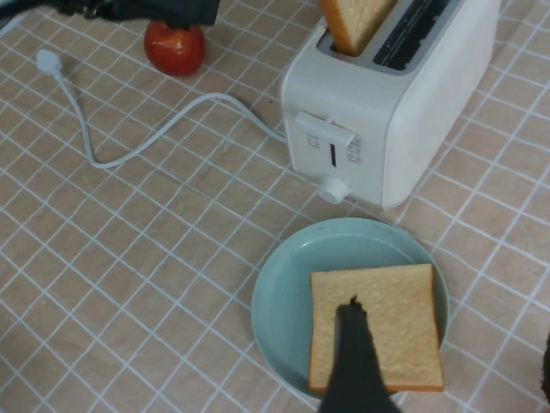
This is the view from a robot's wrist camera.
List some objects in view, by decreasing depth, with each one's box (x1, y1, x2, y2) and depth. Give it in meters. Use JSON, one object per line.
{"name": "light blue plate", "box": [252, 218, 449, 398], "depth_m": 0.531}
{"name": "bread slice", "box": [308, 264, 445, 392], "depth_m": 0.480}
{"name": "white toaster", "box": [281, 0, 501, 209], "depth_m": 0.435}

